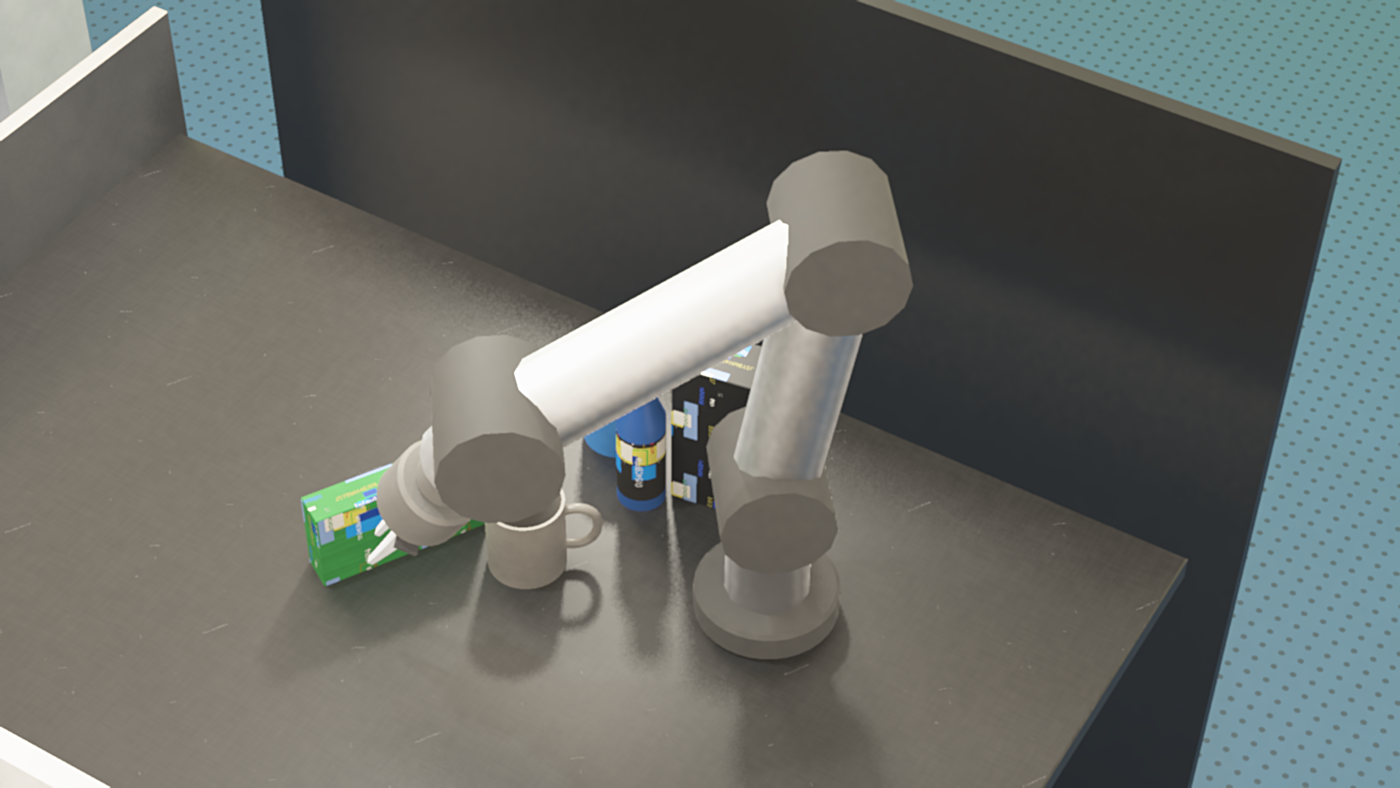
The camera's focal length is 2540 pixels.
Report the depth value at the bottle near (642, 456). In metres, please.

2.54 m.

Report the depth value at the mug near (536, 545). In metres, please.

2.48 m.

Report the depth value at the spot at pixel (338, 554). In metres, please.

2.50 m.

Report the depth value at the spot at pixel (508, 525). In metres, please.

2.56 m.

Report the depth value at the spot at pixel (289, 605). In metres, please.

2.50 m.

